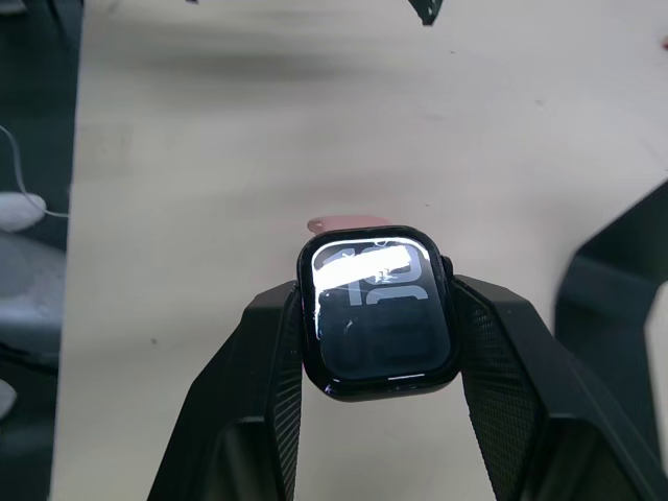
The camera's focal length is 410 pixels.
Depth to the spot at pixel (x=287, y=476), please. 6.5 centimeters
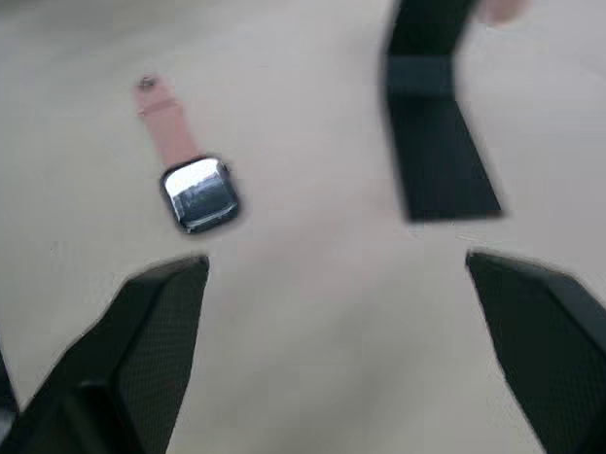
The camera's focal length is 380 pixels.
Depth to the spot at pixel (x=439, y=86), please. 24.9 centimeters
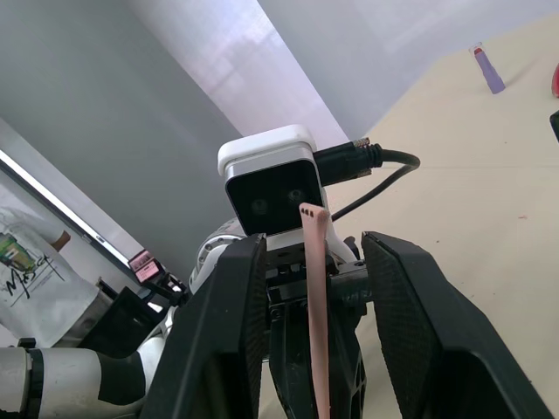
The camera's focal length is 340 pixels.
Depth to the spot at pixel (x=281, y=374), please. 12.6 centimeters
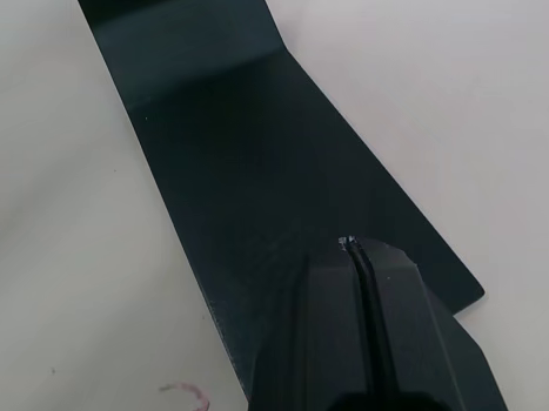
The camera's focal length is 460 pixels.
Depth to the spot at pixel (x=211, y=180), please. 11.6 centimeters
